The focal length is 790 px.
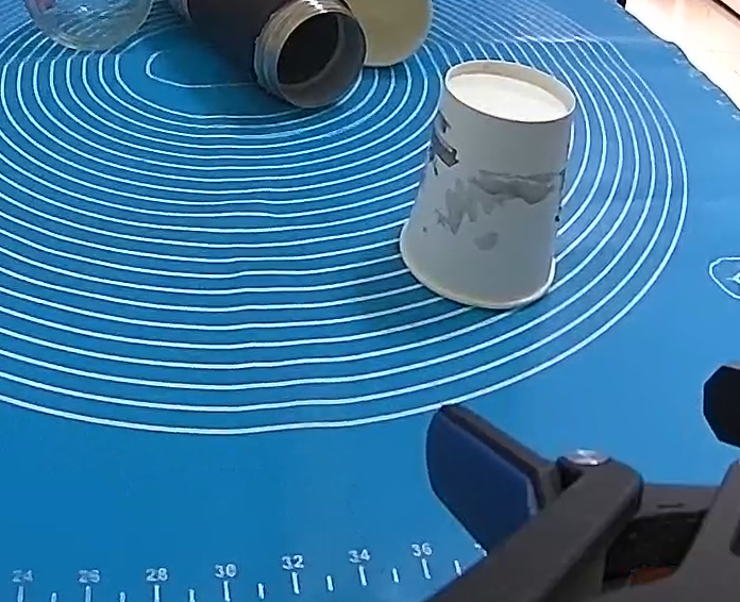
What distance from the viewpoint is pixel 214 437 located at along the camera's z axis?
0.254 m

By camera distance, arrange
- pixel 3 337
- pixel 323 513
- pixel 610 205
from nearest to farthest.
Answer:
pixel 323 513, pixel 3 337, pixel 610 205

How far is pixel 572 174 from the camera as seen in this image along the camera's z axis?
0.403 meters

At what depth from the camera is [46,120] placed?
38.5 centimetres

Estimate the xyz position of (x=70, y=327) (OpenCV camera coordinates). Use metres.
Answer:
(-0.111, 0.011, 0.280)

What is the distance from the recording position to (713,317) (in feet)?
1.081

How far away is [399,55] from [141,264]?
8.96 inches

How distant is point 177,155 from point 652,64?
353mm

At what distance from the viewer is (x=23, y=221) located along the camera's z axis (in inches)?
12.69

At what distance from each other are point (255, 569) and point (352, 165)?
220 millimetres

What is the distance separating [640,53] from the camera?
21.27 inches

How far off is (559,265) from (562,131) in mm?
77

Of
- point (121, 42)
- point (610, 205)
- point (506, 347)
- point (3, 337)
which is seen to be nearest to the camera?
point (3, 337)

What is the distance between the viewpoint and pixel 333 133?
404 mm

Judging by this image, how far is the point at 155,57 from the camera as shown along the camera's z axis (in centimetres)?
44.6

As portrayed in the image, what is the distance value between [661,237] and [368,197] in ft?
0.480

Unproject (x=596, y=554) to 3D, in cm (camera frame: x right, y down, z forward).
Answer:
(2.7, 2.9, 8.5)

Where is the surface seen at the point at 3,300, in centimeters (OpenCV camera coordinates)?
(-14.1, 0.1, 28.5)

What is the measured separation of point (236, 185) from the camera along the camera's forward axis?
1.185 ft

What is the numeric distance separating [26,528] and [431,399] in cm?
14.2

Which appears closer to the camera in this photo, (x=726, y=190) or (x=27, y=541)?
(x=27, y=541)

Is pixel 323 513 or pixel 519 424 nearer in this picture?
pixel 323 513

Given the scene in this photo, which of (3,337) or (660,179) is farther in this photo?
(660,179)
